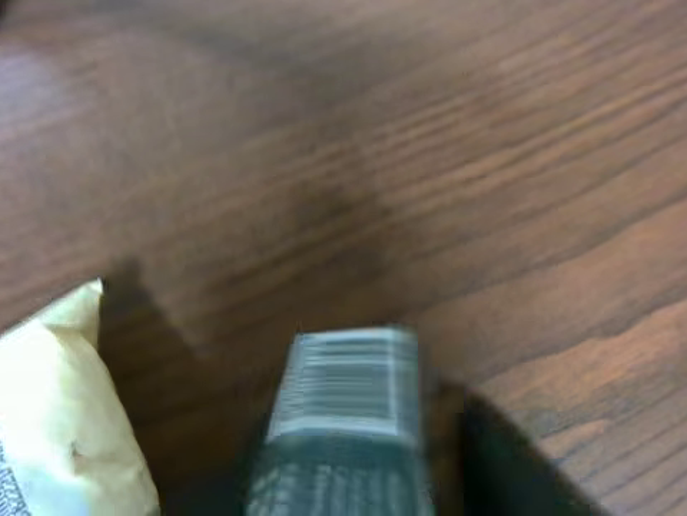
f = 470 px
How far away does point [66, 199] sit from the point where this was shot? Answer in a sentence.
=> Seen from the camera, point [66, 199] lies at a depth of 15.1 cm.
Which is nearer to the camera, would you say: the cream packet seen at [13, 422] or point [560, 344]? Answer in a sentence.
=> Looking at the cream packet seen at [13, 422] and point [560, 344], the camera sits closer to the cream packet seen at [13, 422].
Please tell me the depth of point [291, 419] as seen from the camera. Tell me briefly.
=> Along the camera's viewing axis, point [291, 419] is 7.3 cm out.
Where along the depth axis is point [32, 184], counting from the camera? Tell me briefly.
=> Point [32, 184] lies at roughly 15.4 cm from the camera.
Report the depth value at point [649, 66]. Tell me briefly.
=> Along the camera's viewing axis, point [649, 66] is 15.5 cm out.
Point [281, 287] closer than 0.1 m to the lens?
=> no
